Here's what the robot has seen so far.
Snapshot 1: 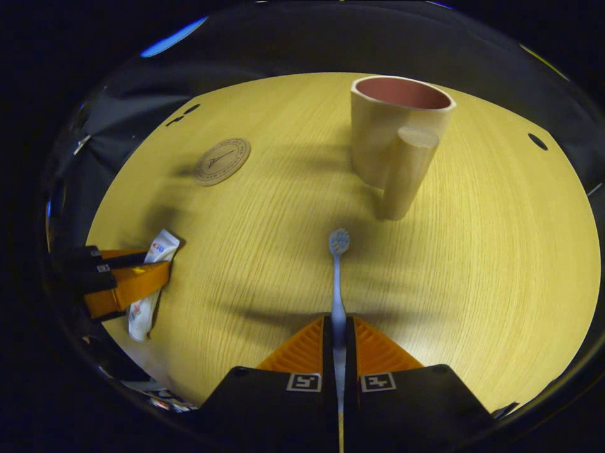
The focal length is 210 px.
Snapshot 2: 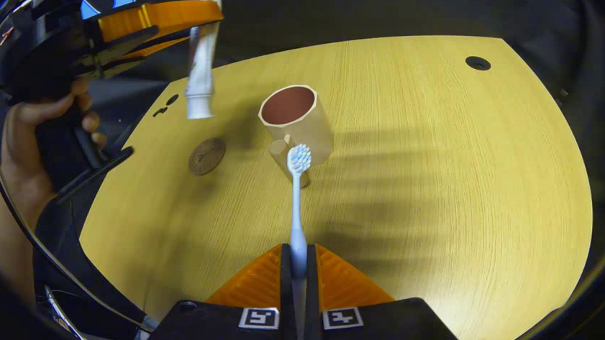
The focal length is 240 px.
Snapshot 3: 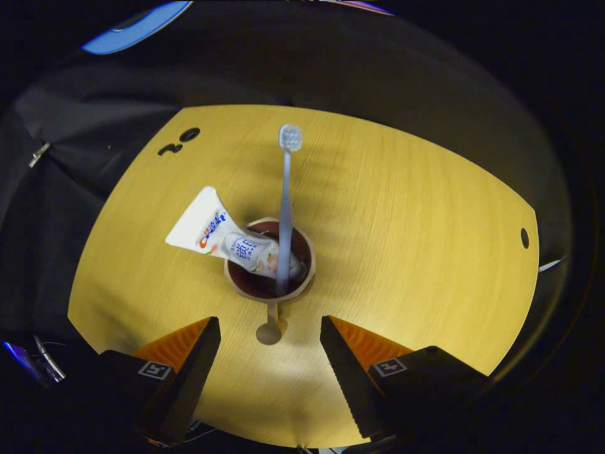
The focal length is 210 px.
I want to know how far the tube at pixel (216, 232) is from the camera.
About 13.5 cm.
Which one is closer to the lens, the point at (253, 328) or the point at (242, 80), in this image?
The point at (253, 328).
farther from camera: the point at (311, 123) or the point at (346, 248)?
The point at (311, 123).
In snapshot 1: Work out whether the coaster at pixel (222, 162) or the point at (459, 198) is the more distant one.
The coaster at pixel (222, 162).
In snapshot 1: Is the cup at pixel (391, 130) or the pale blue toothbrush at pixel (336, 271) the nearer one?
The cup.
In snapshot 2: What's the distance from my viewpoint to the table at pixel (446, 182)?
About 22.9 cm.
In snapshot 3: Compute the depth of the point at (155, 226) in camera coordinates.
About 29.5 cm.
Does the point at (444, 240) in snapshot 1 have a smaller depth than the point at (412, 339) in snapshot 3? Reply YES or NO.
YES.
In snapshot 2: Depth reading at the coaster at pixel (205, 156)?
About 41.2 cm.
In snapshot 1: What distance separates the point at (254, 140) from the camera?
About 25.3 cm.
